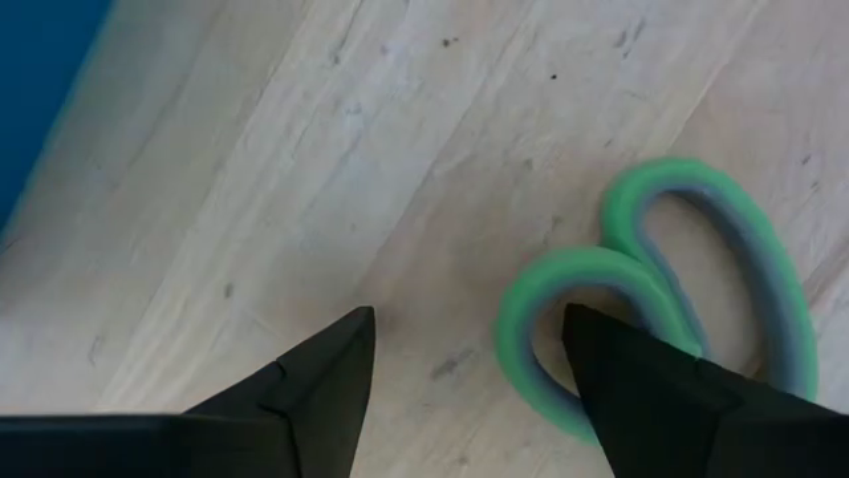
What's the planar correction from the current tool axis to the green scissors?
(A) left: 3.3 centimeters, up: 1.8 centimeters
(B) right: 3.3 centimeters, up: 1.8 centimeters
B
